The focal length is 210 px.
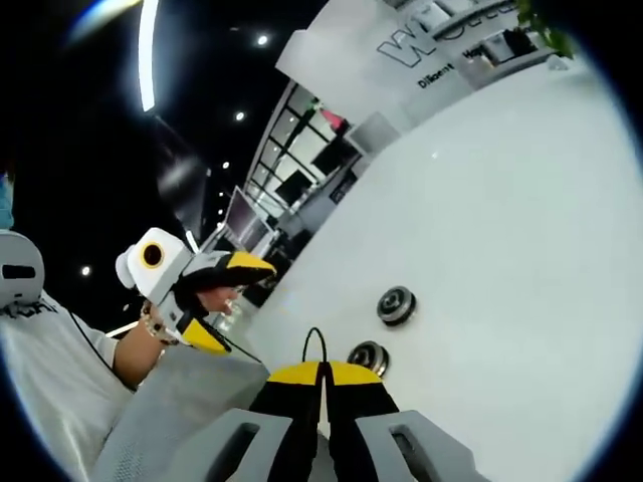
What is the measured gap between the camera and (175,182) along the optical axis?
2.212ft

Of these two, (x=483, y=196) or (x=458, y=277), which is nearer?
(x=458, y=277)

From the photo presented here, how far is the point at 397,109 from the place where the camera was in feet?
6.35

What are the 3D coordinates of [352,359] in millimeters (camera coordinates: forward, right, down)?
(188, 27, 100)

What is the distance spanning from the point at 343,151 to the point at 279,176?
6.617 ft

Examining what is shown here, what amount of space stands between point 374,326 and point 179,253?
23.7cm

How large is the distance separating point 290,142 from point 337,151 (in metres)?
1.17

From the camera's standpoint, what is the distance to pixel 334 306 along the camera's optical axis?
0.33 metres

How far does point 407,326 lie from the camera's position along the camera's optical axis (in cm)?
19.2

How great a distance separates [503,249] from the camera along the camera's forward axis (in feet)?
0.49

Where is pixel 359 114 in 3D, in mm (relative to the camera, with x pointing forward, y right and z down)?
(2157, 432, -1747)

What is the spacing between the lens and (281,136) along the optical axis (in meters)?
3.79

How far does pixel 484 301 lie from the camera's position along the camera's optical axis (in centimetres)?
13.8

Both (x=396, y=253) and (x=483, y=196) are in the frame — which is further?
(x=396, y=253)

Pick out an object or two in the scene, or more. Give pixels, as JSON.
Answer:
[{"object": "ring", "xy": [313, 342]}]

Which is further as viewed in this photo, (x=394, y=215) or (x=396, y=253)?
(x=394, y=215)

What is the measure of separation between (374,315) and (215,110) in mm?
3645

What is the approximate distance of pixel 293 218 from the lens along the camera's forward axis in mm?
2812
